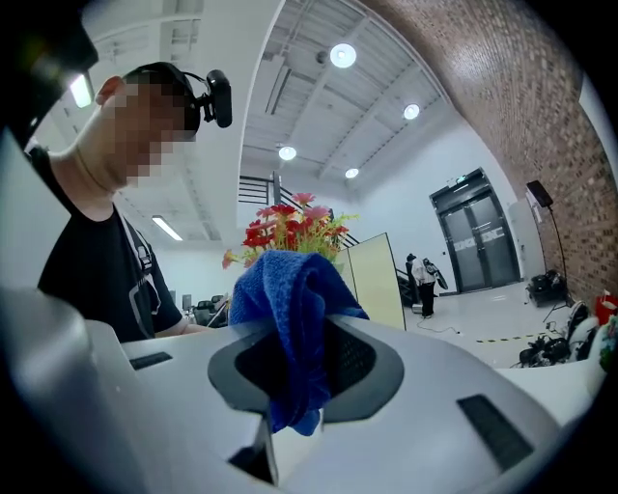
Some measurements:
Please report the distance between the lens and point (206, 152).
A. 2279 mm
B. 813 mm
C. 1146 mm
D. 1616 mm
C. 1146 mm
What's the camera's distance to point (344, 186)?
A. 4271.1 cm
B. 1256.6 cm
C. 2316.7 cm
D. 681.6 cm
D. 681.6 cm
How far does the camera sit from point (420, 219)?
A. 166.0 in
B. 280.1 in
A. 166.0 in
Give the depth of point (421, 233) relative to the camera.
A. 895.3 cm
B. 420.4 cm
B. 420.4 cm
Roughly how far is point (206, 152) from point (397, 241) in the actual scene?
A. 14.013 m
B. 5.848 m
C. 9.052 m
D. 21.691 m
B. 5.848 m
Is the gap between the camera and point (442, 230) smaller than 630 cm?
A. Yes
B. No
A. Yes
